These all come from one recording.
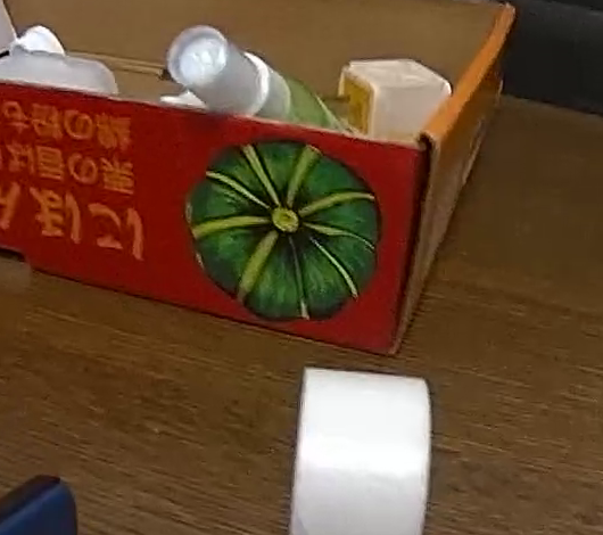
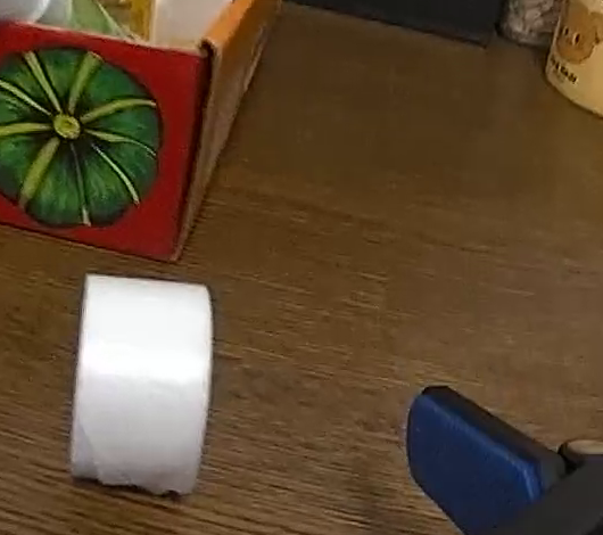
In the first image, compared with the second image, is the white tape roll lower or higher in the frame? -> lower
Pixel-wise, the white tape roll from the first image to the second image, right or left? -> left
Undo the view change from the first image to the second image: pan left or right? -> left
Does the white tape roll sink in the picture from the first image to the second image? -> no
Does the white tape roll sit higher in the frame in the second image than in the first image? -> yes
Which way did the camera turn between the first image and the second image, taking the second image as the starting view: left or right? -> left
